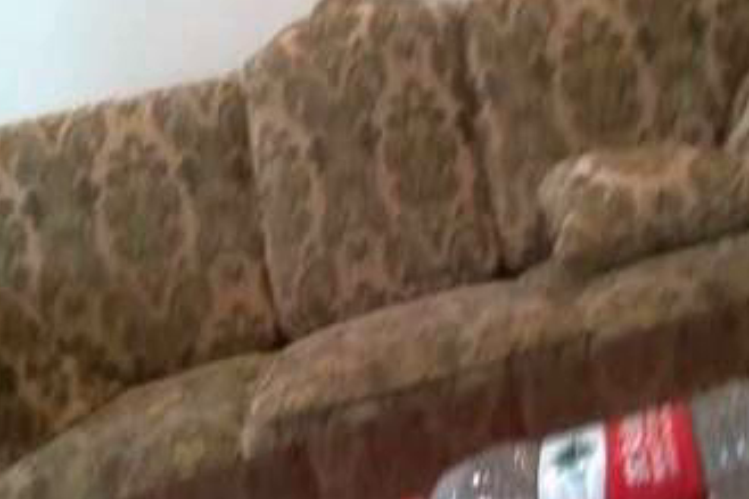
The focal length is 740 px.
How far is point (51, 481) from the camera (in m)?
1.18
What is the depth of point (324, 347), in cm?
139.2
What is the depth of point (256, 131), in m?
1.74
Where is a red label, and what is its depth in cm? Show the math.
Location: (656, 472)
Edges: (606, 467), (700, 467)
Size in the image = 700 - 606 = 94 px
Physical size ≈ 5.0 cm
Distance from the camera = focal length * physical size / size in the image = 740 * 5.0 / 94 = 39.4 cm
